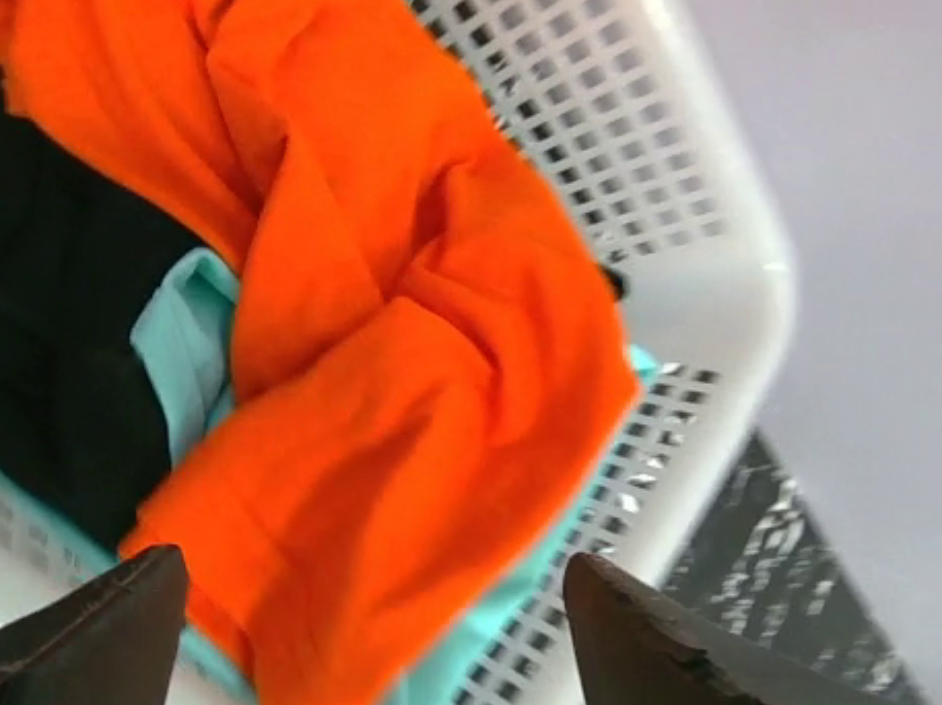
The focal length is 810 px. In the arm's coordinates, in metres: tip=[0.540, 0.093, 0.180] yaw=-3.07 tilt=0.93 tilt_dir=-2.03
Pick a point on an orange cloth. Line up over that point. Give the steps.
Orange cloth: at (431, 376)
Going straight down, the gripper lands at: (235, 520)
Error right in the picture ≈ 0.049 m
Error up in the picture ≈ 0.037 m
Picture right, in the arm's axes = (cos(yaw), sin(yaw)) = (cos(-3.07), sin(-3.07)) = (-0.997, -0.072)
Picture up, in the arm's axes = (-sin(yaw), cos(yaw)) = (0.072, -0.997)
Move = error right * picture right + error up * picture up = 0.049 * (-0.997, -0.072) + 0.037 * (0.072, -0.997) = (-0.046, -0.040) m
New position = tip + move = (0.540, 0.093) + (-0.046, -0.040) = (0.494, 0.053) m
Distance to move = sqrt((-0.046)^2 + (-0.040)^2) = 0.061 m
Lined up already (within 0.02 m)? 0.061 >= 0.02, so no
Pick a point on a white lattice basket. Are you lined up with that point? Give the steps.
White lattice basket: at (586, 58)
Going straight down, the gripper lands at: (235, 520)
Error right in the picture ≈ 0.135 m
Error up in the picture ≈ 0.146 m
Picture right, in the arm's axes = (cos(yaw), sin(yaw)) = (cos(-3.07), sin(-3.07)) = (-0.997, -0.072)
Picture up, in the arm's axes = (-sin(yaw), cos(yaw)) = (0.072, -0.997)
Move = error right * picture right + error up * picture up = 0.135 * (-0.997, -0.072) + 0.146 * (0.072, -0.997) = (-0.124, -0.155) m
New position = tip + move = (0.540, 0.093) + (-0.124, -0.155) = (0.416, -0.062) m
Distance to move = sqrt((-0.124)^2 + (-0.155)^2) = 0.198 m
Lined up (within 0.02 m)? 0.198 >= 0.02, so no
